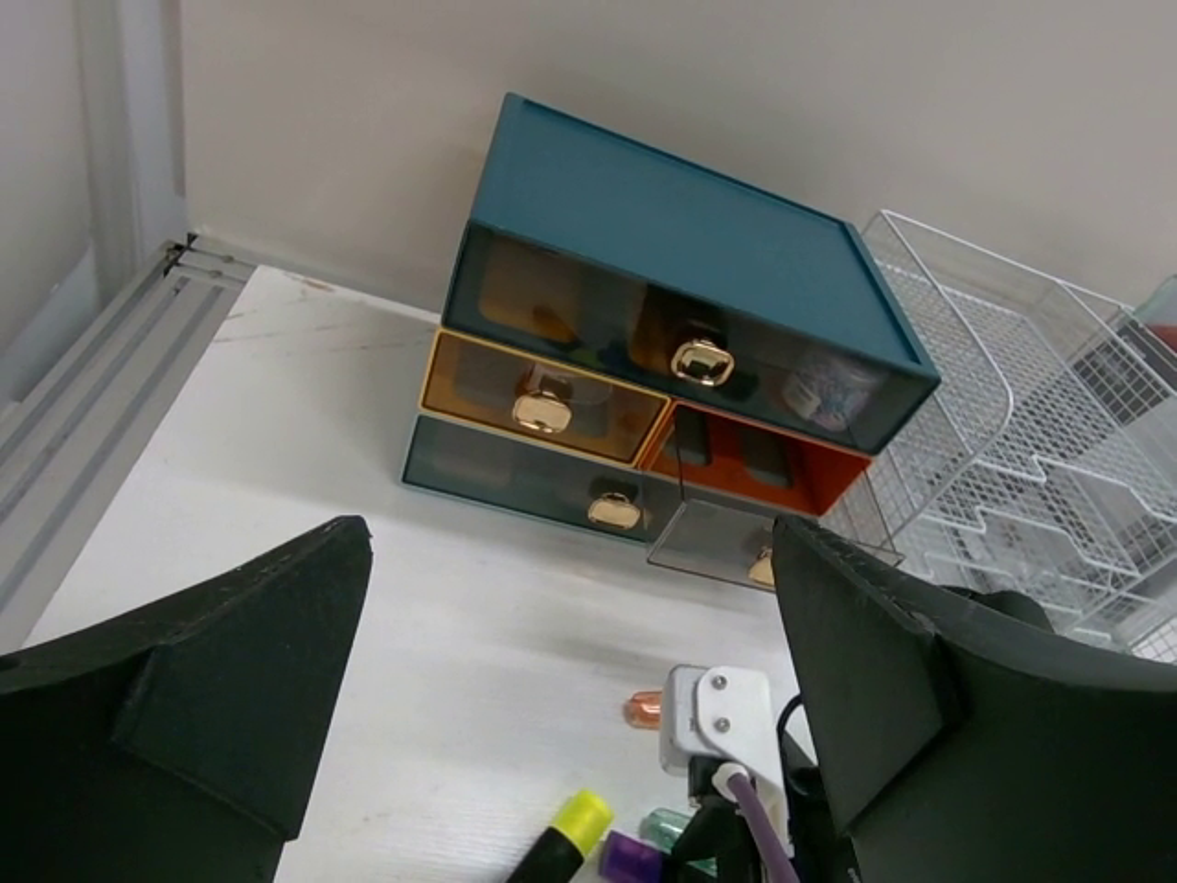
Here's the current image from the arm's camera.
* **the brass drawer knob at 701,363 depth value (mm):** 463
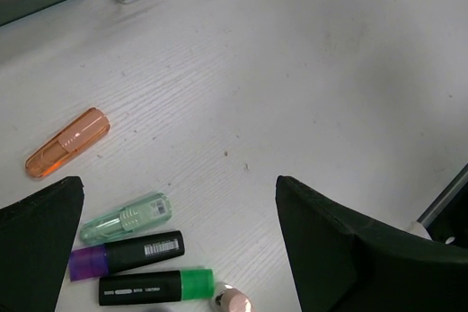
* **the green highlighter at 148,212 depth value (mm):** 326
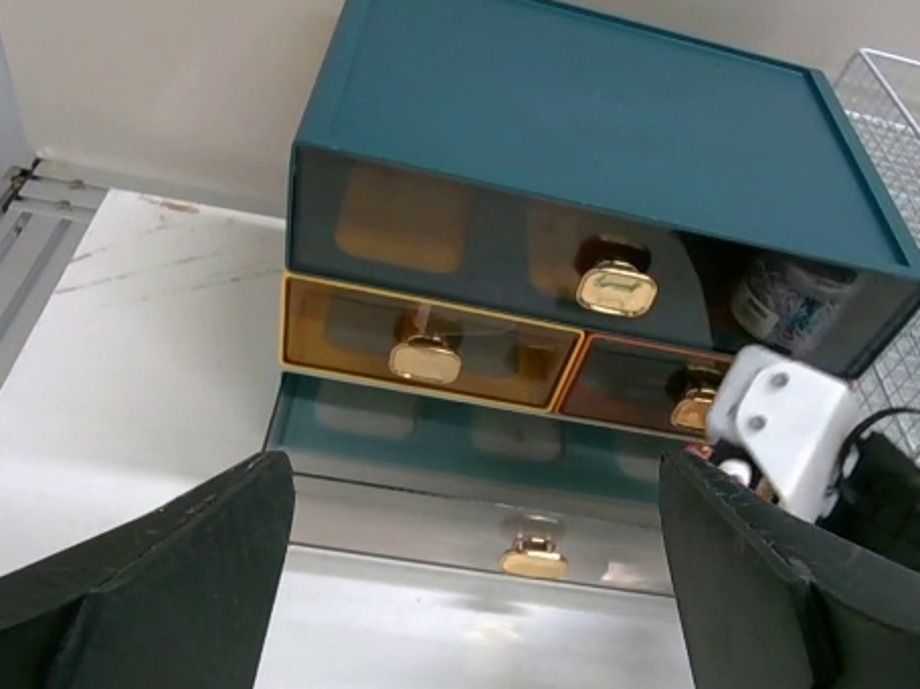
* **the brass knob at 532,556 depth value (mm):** 452
